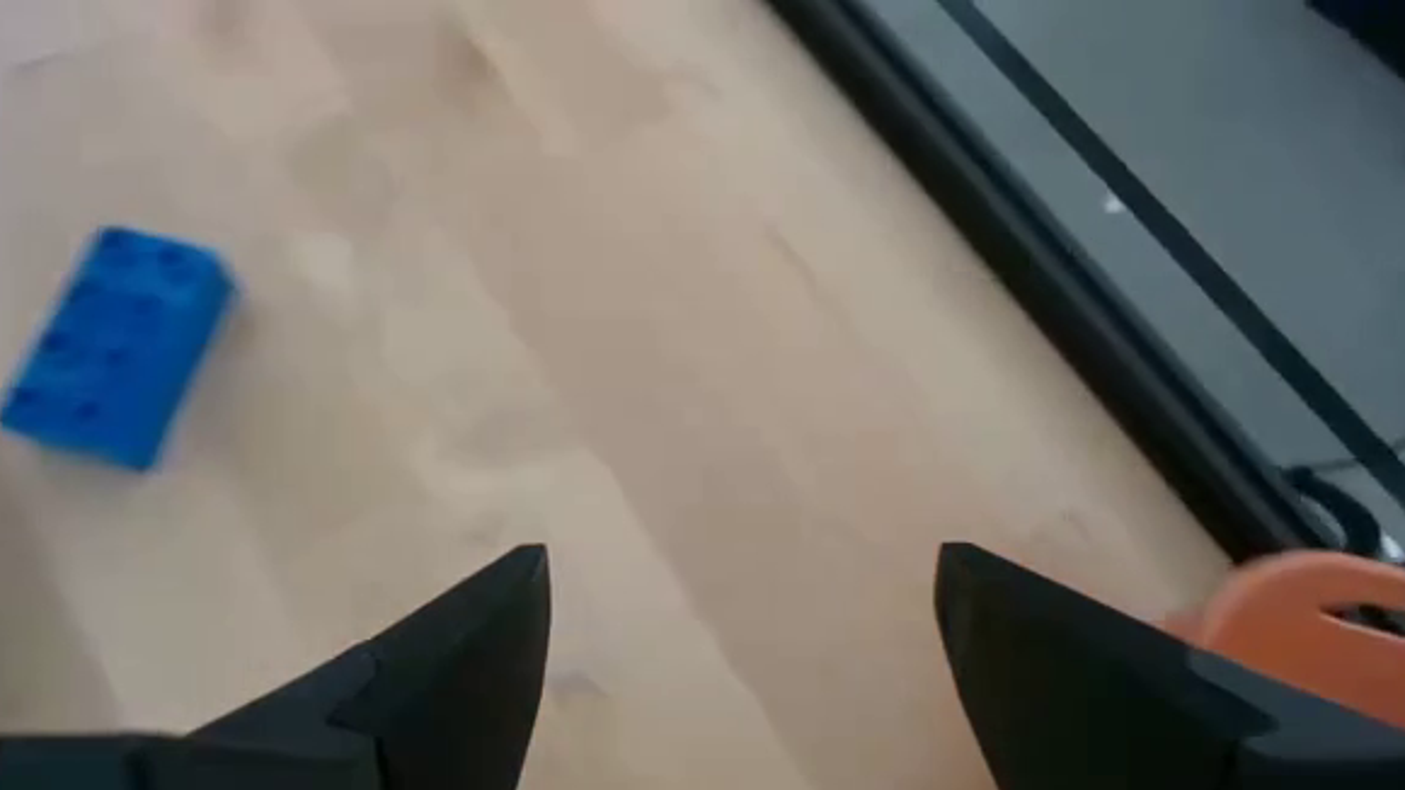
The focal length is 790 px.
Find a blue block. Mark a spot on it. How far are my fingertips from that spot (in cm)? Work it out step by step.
Where the fingertips would meet: at (738, 577), depth ≈ 10.9 cm
Blue block: at (117, 342), depth ≈ 20.2 cm
Ahead = object depth - fingertip depth = 20.2 - 10.9 = 9.3 cm
Right of the fingertips ≈ -15.3 cm
Down from the fingertips ≈ -4.5 cm
Total distance = sqrt(ahead^2 + right^2 + down^2) = sqrt(9.3^2 + (-15.3)^2 + (-4.5)^2) = 18.5 cm
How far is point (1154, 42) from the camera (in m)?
1.485
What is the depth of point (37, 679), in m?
0.192
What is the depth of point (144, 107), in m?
0.250
